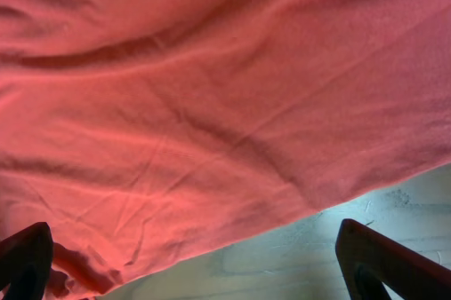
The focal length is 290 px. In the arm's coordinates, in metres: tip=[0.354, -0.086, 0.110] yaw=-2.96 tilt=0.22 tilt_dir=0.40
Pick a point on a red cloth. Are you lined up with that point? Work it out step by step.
Red cloth: pixel (157, 114)
Spot straight below the gripper: (230, 111)
Gap right in the picture ≈ -0.053 m
Gap up in the picture ≈ -0.008 m
Picture right, in the arm's axes = (cos(yaw), sin(yaw)) = (cos(-2.96), sin(-2.96)) = (-0.984, -0.181)
Picture up, in the arm's axes = (-sin(yaw), cos(yaw)) = (0.181, -0.984)
Move = gap right × picture right + gap up × picture up = -0.053 × (-0.984, -0.181) + (-0.008) × (0.181, -0.984) = (0.051, 0.017) m
Goal = tip + move = (0.354, -0.086) + (0.051, 0.017) = (0.405, -0.069) m
Length of the move = √(0.051² + 0.017²) = 0.054 m
Lined up (within 0.02 m)? 0.054 ≥ 0.02, so no
